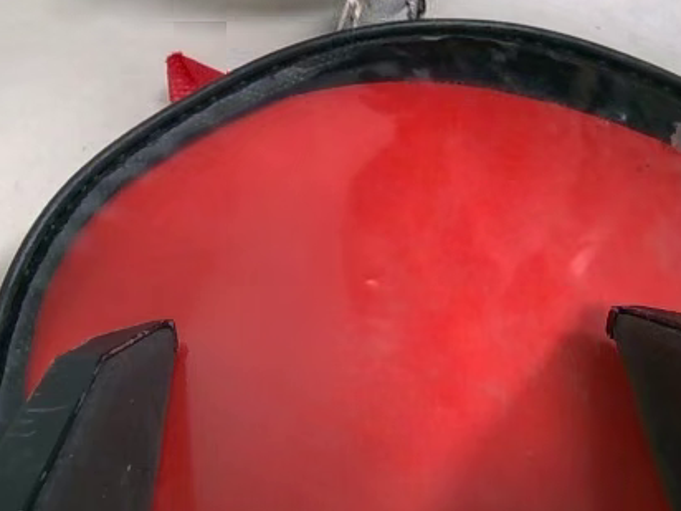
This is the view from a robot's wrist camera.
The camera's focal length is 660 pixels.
(1) Depth reading at the spot at column 238, row 133?
Solution: about 129 millimeters
(2) Estimate how far from the lens the spot at column 334, row 242 is.
Solution: about 117 millimeters
(3) Range to the spot at column 496, row 298?
Solution: about 112 millimeters
